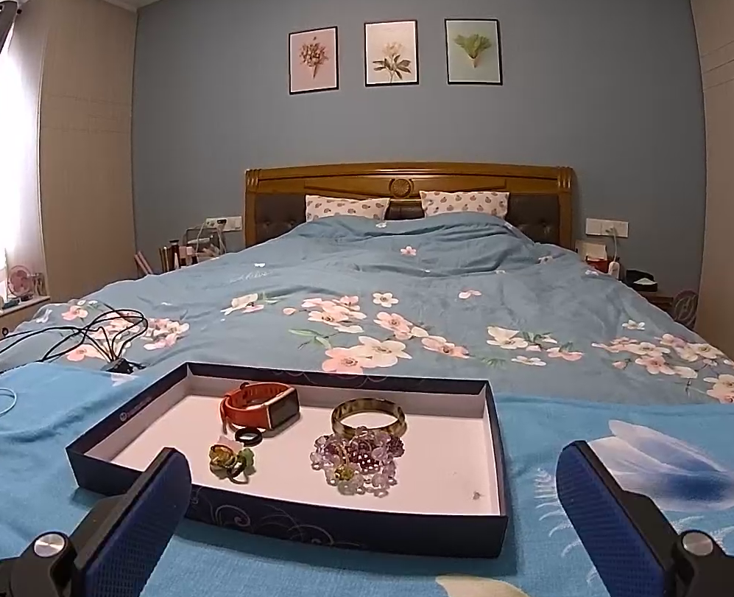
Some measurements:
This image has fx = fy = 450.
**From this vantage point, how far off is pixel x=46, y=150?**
199.4 centimetres

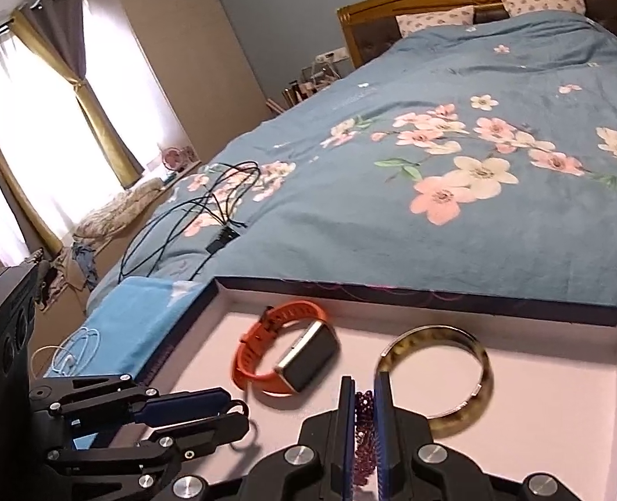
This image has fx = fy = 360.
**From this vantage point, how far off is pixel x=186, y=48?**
221.3 centimetres

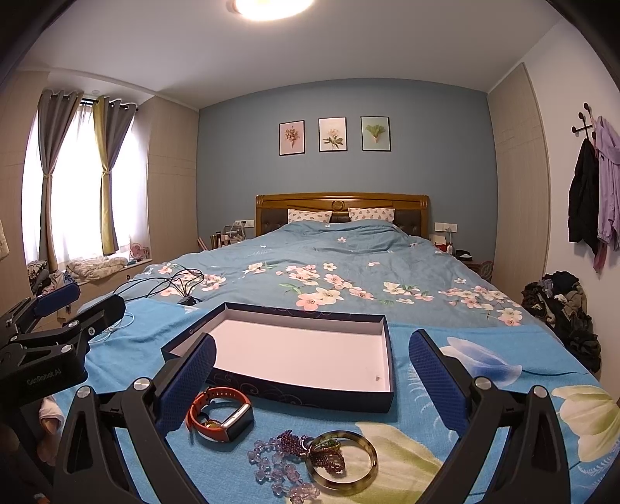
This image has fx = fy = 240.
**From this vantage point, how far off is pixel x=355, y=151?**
220.1 centimetres

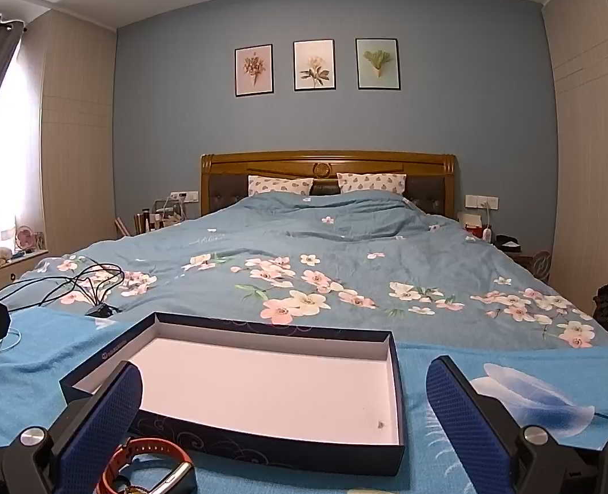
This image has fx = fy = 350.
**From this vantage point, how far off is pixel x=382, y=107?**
225.5 centimetres

